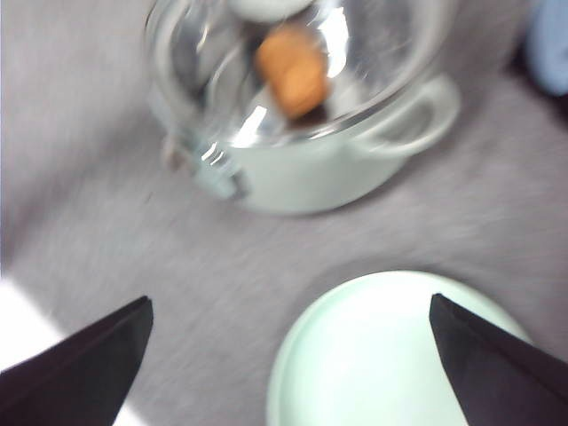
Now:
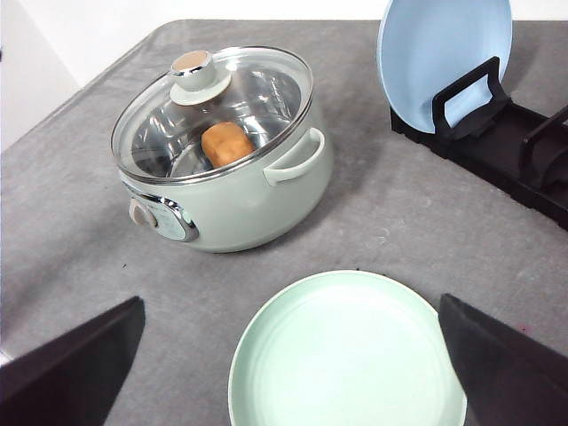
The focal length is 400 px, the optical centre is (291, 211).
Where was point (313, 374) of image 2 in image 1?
[370, 392]
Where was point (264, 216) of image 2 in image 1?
[333, 189]
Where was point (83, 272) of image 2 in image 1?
[99, 196]
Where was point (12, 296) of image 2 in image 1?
[16, 211]
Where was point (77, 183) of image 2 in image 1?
[87, 69]
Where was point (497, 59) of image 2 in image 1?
out of view
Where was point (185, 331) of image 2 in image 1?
[220, 300]
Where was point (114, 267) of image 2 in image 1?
[135, 198]
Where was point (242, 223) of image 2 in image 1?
[305, 194]
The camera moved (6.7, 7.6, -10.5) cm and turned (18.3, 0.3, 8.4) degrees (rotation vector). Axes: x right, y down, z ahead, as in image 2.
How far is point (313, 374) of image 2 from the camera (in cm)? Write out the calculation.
Match in image 1: (370, 392)
Lens distortion: small
Without the rotation = (370, 392) rotated by (-18.3, -0.3, -8.4) degrees = (428, 560)
Parallax in y = 560 − 374 = 186 px
Pixels from centre = 560 − 211 = 349 px
Depth = (focal length × move down − pixels from centre × move ahead) / parallax = (400 × 7.6 − 349 × (-10.5)) / 186 = (3040 − (-3664.5)) / 186 = 6704.5 / 186 = 36.0 cm
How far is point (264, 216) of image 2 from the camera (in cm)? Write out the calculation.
Match in image 1: (333, 189)
Lens distortion: small
Without the rotation = (333, 189) rotated by (-18.3, -0.3, -8.4) degrees = (338, 313)
Parallax in y = 313 − 216 = 97 px
Pixels from centre = 313 − 211 = 102 px
Depth = (focal length × move down − pixels from centre × move ahead) / parallax = (400 × 7.6 − 102 × (-10.5)) / 97 = (3040 − (-1071)) / 97 = 4111 / 97 = 42.4 cm
